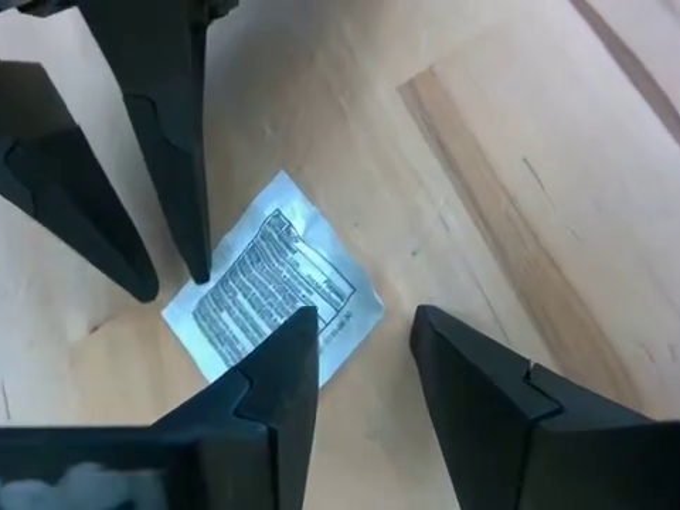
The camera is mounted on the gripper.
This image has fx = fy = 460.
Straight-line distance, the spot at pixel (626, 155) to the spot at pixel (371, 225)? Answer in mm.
57 millimetres

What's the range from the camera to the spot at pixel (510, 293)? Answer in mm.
103 millimetres

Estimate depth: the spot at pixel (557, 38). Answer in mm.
103 millimetres

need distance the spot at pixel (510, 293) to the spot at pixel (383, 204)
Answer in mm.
37 millimetres

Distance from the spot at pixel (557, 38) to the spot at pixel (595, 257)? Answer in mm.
49 millimetres

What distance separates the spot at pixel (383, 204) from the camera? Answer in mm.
116 millimetres

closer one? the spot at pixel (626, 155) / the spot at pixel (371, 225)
The spot at pixel (626, 155)

